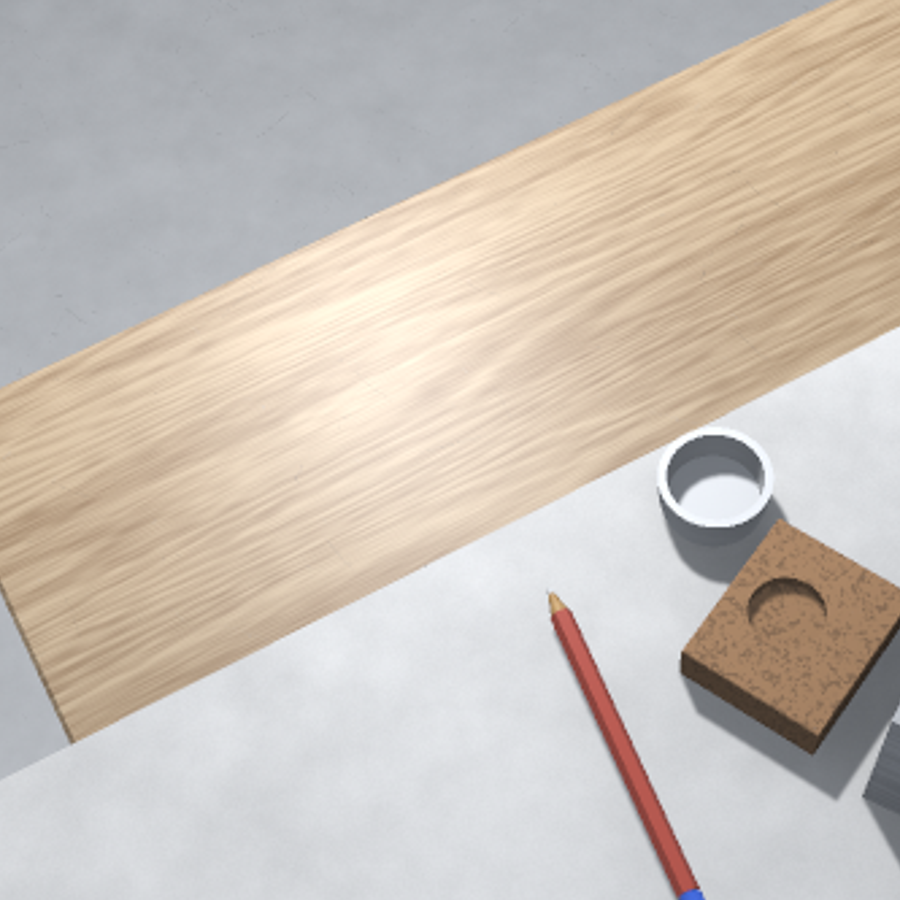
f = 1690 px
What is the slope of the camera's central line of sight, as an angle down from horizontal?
approximately 58°
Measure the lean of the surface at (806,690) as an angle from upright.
approximately 90°
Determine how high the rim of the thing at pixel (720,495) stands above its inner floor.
approximately 13 millimeters
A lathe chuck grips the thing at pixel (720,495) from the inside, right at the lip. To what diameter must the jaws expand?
approximately 34 millimeters
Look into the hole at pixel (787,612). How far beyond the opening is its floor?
approximately 5 millimeters
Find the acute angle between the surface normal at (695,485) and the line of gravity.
approximately 0°
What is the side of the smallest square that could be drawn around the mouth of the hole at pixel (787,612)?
approximately 27 millimeters
